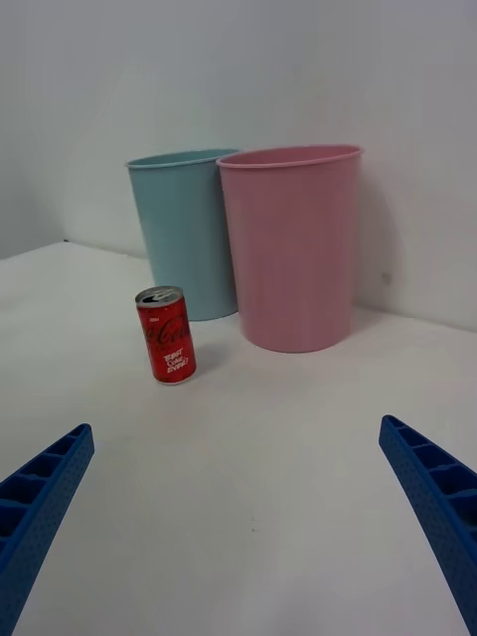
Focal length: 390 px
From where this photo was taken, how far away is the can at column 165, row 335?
Approximately 41 centimetres
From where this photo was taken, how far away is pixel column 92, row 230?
Approximately 95 centimetres
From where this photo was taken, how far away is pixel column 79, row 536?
Approximately 29 centimetres
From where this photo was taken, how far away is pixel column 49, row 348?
Approximately 55 centimetres
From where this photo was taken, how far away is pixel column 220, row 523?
Approximately 29 centimetres
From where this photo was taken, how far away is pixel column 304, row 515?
Approximately 29 centimetres
